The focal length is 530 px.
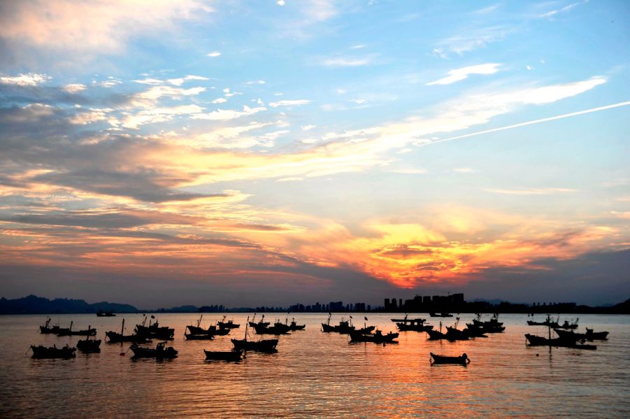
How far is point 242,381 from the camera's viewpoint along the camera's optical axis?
65.1 metres

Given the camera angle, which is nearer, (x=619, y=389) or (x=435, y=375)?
(x=619, y=389)

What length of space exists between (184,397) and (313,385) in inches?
606

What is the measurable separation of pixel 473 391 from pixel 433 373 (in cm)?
1471

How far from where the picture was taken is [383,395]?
56.0 m

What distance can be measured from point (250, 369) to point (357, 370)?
15.5 metres

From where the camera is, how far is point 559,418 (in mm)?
45719

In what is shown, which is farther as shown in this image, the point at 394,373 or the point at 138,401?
the point at 394,373

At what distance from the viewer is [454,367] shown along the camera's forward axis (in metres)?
79.4

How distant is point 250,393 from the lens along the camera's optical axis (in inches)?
2237

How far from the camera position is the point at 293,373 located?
7306 cm

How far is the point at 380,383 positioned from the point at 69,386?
121ft

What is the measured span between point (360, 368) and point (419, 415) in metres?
31.8

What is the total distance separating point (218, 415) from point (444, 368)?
141ft

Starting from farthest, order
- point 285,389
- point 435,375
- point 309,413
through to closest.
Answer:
1. point 435,375
2. point 285,389
3. point 309,413

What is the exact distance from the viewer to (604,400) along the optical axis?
53625 mm

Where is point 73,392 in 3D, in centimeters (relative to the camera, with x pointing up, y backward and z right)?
(-2006, -5778, -2642)

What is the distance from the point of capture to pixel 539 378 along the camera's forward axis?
222 feet

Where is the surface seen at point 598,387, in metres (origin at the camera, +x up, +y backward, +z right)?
(-20.69, -61.47, 33.08)

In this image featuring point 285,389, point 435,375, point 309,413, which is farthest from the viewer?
point 435,375

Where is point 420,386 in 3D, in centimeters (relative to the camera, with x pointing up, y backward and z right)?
(-2082, -6209, 1243)

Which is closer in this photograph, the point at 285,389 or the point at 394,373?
the point at 285,389

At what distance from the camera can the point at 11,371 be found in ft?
251
